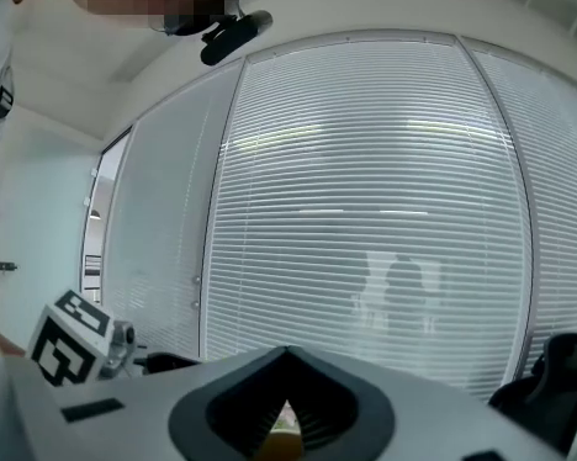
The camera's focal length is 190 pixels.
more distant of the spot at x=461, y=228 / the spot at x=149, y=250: spot at x=149, y=250
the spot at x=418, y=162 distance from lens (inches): 18.9
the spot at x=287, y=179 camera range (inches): 24.5
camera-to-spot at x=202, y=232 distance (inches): 28.0
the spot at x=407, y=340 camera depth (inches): 15.6
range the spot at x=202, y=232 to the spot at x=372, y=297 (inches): 25.6
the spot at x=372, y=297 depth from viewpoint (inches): 17.9
